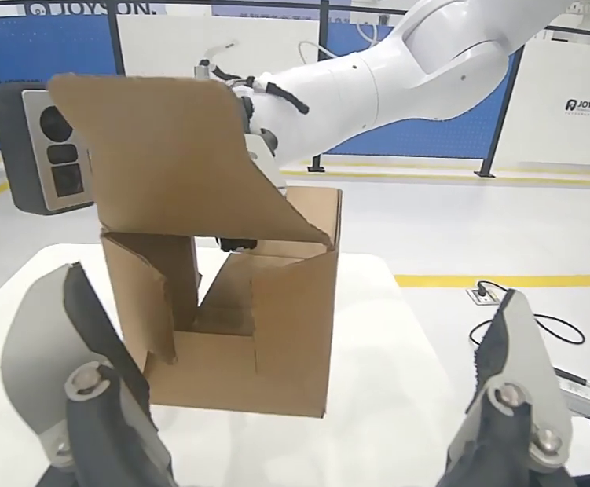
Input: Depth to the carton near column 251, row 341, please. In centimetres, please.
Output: Close to 13.3 cm.
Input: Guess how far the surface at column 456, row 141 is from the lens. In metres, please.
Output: Estimated at 3.197 m.
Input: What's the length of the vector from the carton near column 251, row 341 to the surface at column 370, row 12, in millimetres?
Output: Estimated: 3189 mm.
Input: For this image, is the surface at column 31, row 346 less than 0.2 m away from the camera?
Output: yes
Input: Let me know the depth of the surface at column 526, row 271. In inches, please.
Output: Estimated at 73.1 in.
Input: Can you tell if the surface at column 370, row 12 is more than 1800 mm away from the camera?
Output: yes
